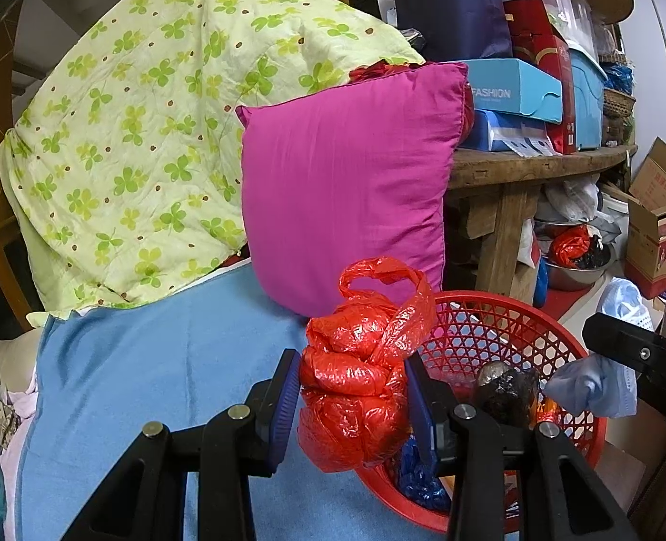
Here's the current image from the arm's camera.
distance from camera to the crumpled red plastic bag at (x=362, y=369)?

107 mm.

distance from camera to the green clover quilt at (x=148, y=122)?

744 mm.

distance from camera to the spot at (x=166, y=152)?

804 mm.

distance from camera to the magenta pillow at (x=348, y=183)?

314 mm.

